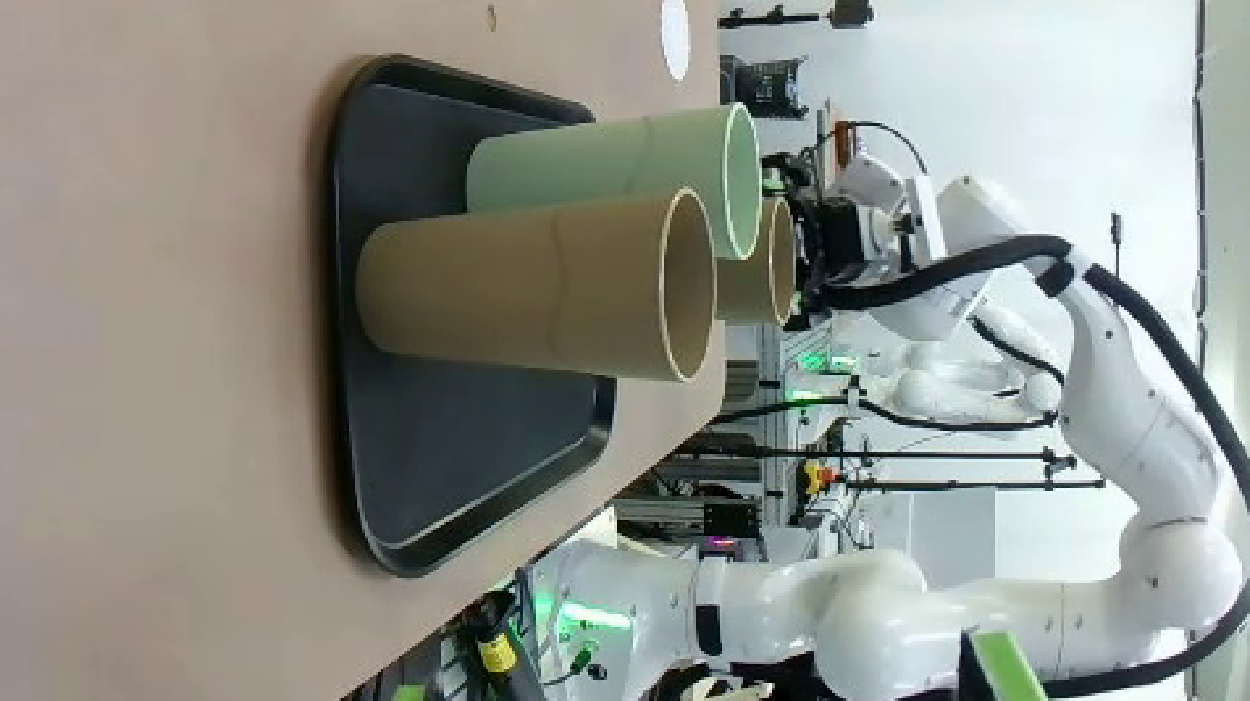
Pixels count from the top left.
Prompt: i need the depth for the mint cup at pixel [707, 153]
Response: 47.5 centimeters

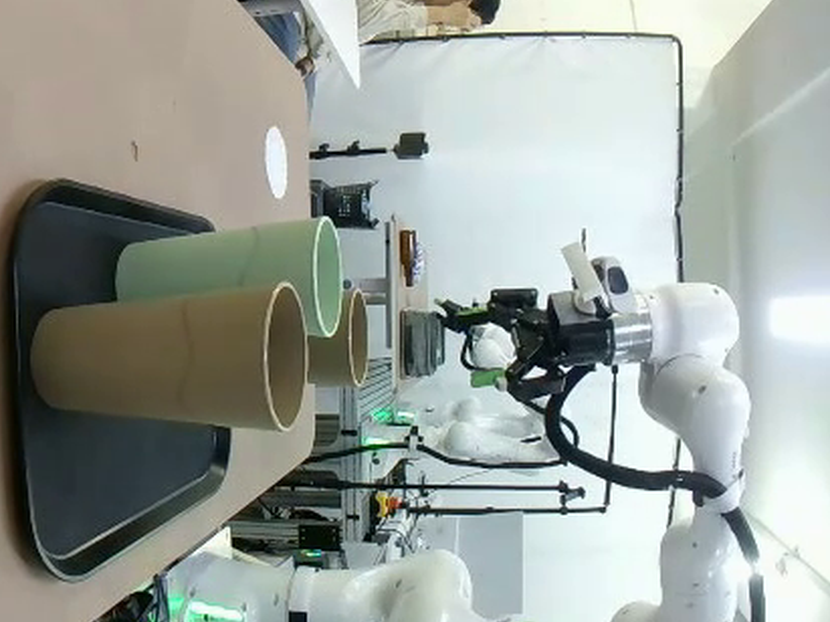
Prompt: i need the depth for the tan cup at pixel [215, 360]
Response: 38.3 centimeters

